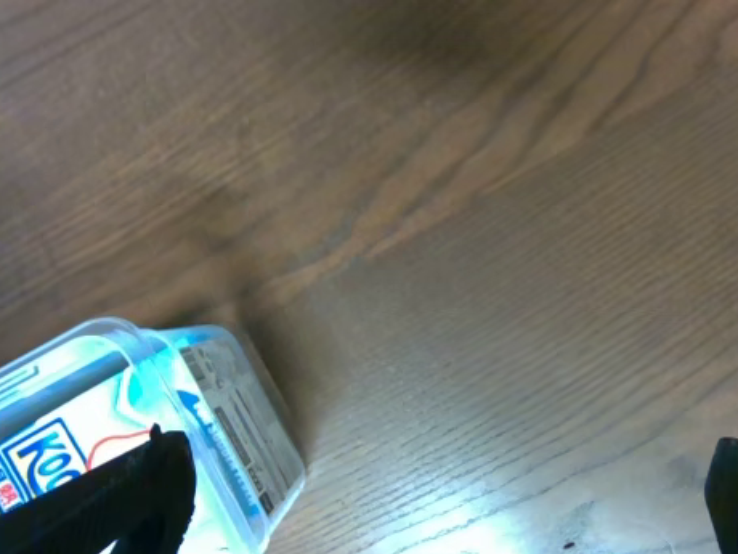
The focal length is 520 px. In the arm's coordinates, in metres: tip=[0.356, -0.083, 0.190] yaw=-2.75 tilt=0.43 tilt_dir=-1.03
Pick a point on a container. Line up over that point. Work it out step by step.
Container: at (63, 410)
Going straight down, the gripper lands at: (474, 349)
Error right in the picture ≈ -0.220 m
Error up in the picture ≈ -0.033 m
Picture right, in the arm's axes = (cos(yaw), sin(yaw)) = (cos(-2.75), sin(-2.75)) = (-0.924, -0.382)
Picture up, in the arm's axes = (-sin(yaw), cos(yaw)) = (0.382, -0.924)
Move = error right × picture right + error up × picture up = -0.220 × (-0.924, -0.382) + (-0.033) × (0.382, -0.924) = (0.191, 0.115) m
Goal = tip + move = (0.356, -0.083) + (0.191, 0.115) = (0.547, 0.032) m
Length of the move = √(0.191² + 0.115²) = 0.223 m
Lined up to begin with (within 0.02 m)? 0.223 ≥ 0.02, so no
